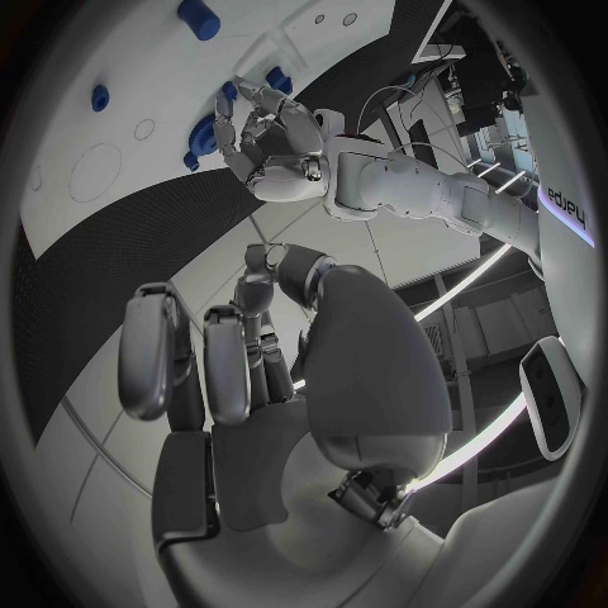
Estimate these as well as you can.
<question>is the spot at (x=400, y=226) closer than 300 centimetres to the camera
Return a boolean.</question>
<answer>True</answer>
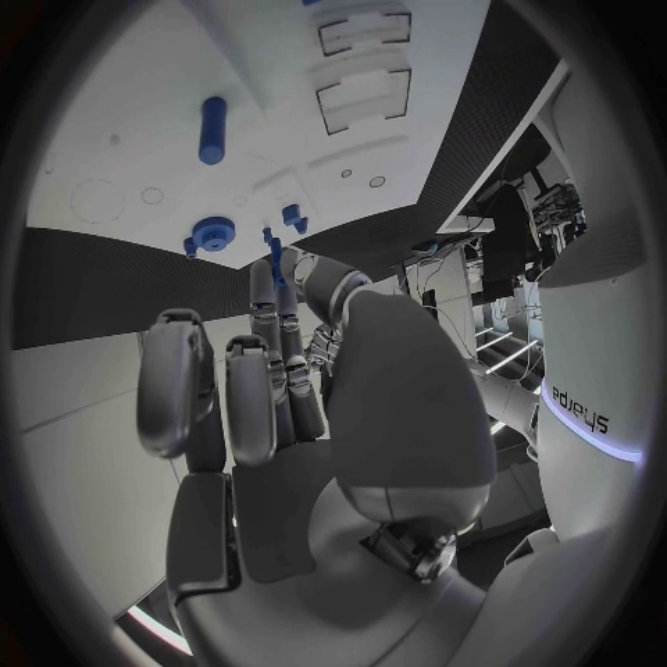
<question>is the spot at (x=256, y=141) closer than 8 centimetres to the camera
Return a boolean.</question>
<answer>False</answer>
